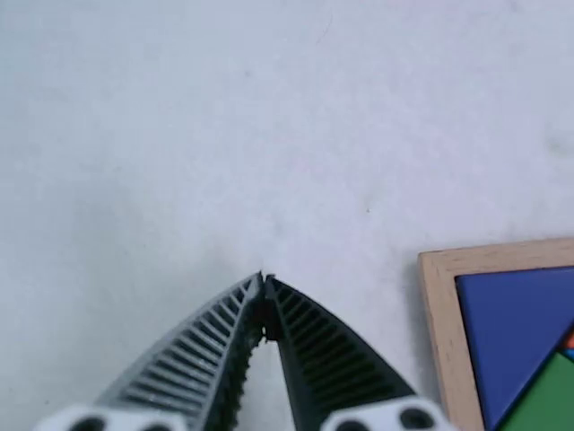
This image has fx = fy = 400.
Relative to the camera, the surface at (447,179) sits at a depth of 15.8 cm.
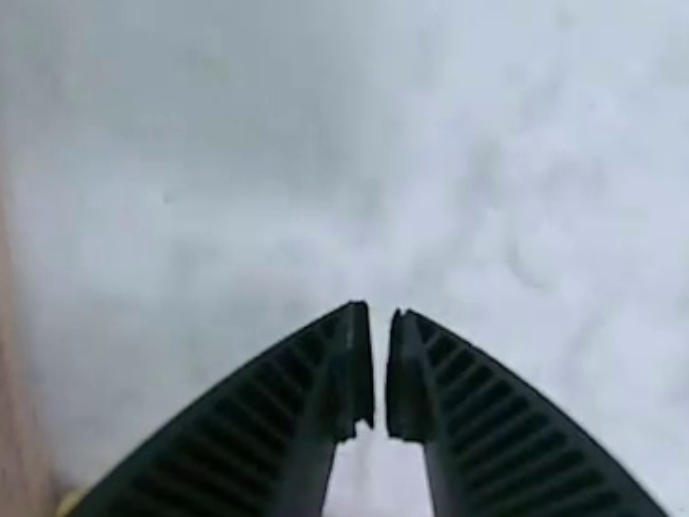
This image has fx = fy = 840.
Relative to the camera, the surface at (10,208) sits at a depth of 15.5 cm.
